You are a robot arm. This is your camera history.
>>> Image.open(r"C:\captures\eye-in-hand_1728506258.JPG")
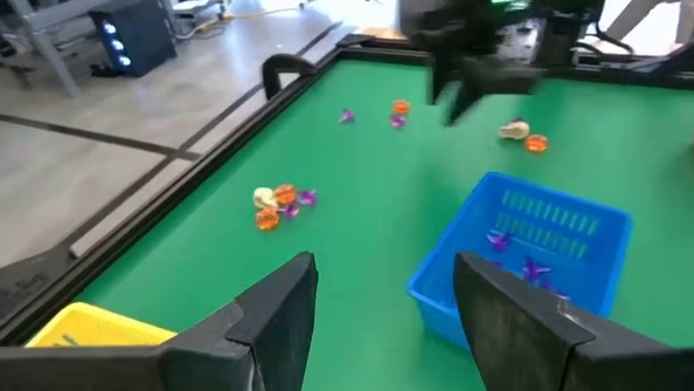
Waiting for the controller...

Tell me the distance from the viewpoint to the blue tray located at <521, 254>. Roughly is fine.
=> 0.33 metres
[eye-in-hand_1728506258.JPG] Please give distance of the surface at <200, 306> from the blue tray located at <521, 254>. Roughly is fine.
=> 0.28 metres
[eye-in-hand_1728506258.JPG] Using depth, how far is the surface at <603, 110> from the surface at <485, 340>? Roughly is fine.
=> 0.54 metres
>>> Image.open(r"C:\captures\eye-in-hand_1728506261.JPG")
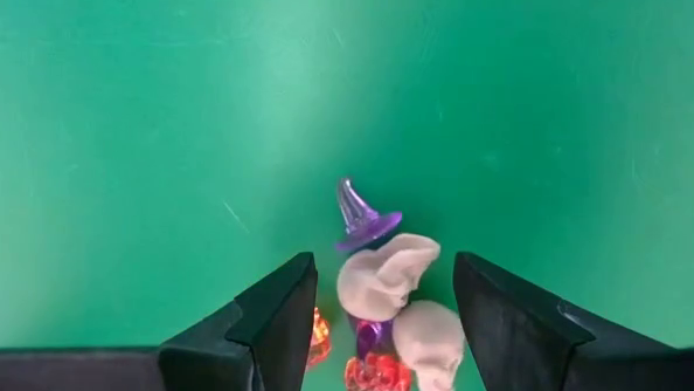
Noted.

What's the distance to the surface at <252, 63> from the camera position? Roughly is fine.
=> 0.10 metres
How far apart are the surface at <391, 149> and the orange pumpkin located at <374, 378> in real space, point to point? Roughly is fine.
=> 0.07 metres
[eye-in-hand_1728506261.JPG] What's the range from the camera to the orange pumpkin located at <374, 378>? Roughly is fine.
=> 0.11 metres
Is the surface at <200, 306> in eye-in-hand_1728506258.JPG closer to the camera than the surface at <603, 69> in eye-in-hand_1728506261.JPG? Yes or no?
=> no
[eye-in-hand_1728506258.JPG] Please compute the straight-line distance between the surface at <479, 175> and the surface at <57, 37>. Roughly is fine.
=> 3.53 metres
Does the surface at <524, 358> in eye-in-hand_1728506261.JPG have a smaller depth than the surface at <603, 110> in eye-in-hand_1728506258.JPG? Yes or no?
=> yes
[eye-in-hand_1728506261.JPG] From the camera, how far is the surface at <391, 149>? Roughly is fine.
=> 0.11 metres
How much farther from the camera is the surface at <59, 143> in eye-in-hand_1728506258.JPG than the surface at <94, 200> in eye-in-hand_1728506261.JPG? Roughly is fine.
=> 2.08 metres
